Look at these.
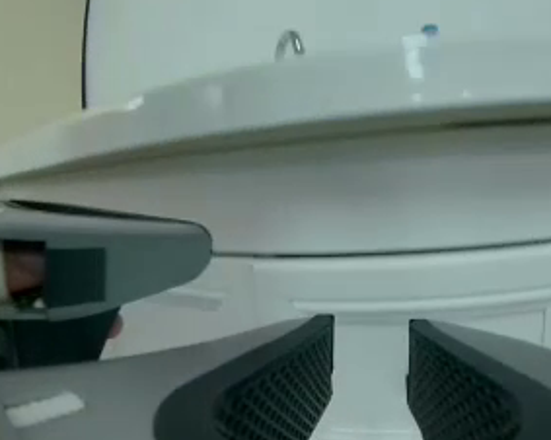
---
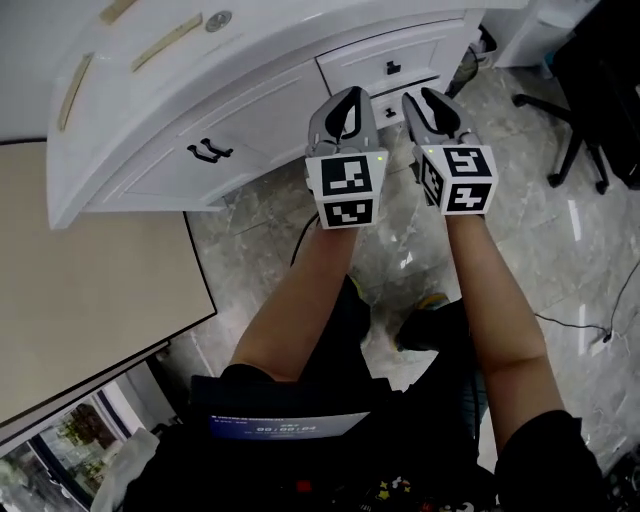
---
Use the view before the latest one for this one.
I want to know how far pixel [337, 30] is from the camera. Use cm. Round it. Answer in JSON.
{"estimate_cm": 63}

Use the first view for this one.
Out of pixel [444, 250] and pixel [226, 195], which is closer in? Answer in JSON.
{"estimate": "pixel [444, 250]"}

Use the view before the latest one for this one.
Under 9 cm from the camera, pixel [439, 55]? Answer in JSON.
{"estimate": false}

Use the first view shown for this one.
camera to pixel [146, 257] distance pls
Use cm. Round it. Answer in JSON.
{"estimate_cm": 12}

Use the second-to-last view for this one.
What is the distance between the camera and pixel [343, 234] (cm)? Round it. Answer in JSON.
{"estimate_cm": 23}

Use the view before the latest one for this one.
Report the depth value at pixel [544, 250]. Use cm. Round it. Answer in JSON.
{"estimate_cm": 16}

